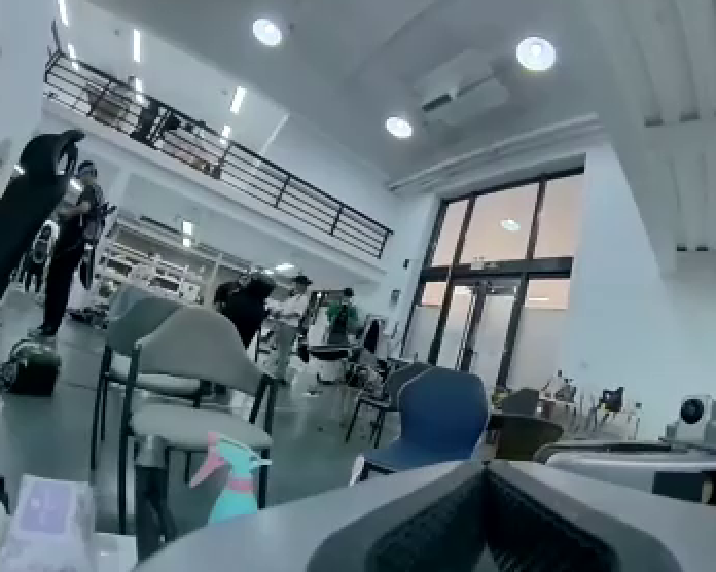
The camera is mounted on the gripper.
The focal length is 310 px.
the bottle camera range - 0.36 metres
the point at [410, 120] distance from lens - 5.89 metres
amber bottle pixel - Not in view
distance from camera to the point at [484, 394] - 1.30 metres
